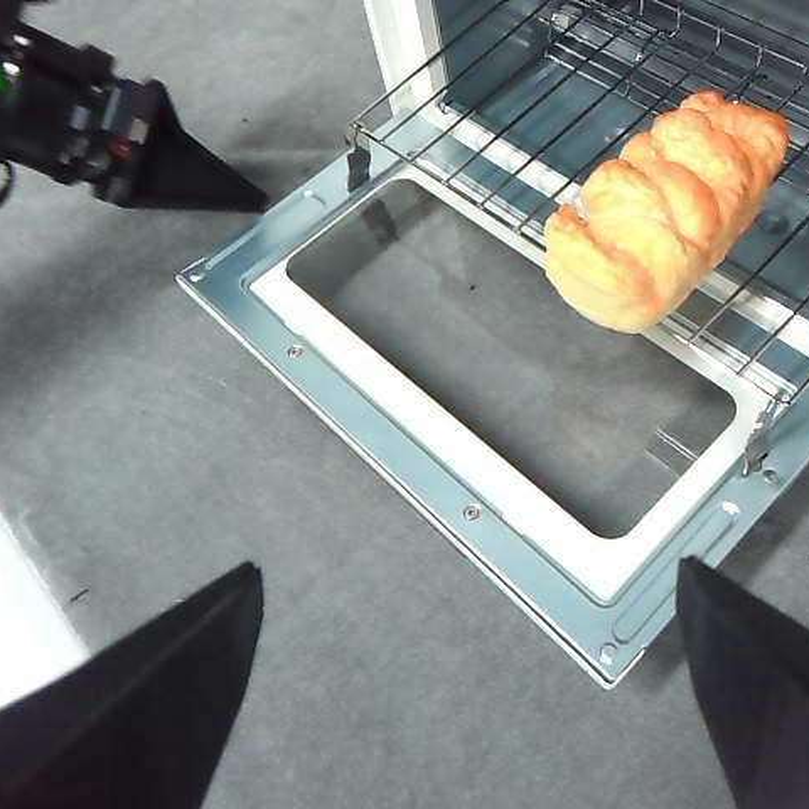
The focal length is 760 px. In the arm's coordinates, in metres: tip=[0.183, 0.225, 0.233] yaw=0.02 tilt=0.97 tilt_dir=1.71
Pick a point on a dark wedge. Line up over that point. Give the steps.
Dark wedge: pixel (187, 160)
Going straight down, the gripper lands at: (556, 778)
Gap right in the image ≈ -0.175 m
Gap up in the image ≈ 0.295 m
Image right, in the arm's axes = (cos(yaw), sin(yaw)) = (cos(0.02), sin(0.02)) = (1.000, 0.020)
Image up, in the arm's axes = (-sin(yaw), cos(yaw)) = (-0.020, 1.000)
Move = gap right × image right + gap up × image up = -0.175 × (1.000, 0.020) + 0.295 × (-0.020, 1.000) = (-0.181, 0.291) m
New position = tip + move = (0.183, 0.225) + (-0.181, 0.291) = (0.002, 0.516) m
Distance to move = √((-0.181)² + 0.291²) = 0.343 m
Lined up before the move (within 0.02 m)? 0.343 ≥ 0.02, so no
